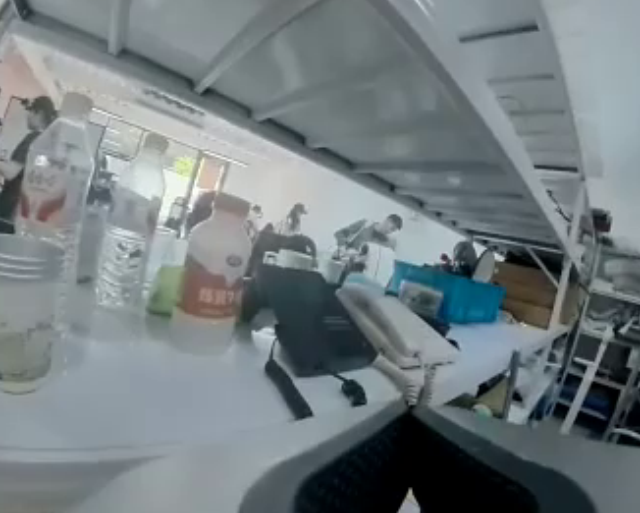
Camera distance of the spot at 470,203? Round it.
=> roughly 37 inches
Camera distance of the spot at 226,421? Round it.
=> roughly 9 inches
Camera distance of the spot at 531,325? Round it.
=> roughly 46 inches
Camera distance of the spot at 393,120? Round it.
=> roughly 20 inches
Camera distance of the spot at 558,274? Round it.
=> roughly 46 inches
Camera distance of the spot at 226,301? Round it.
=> roughly 13 inches
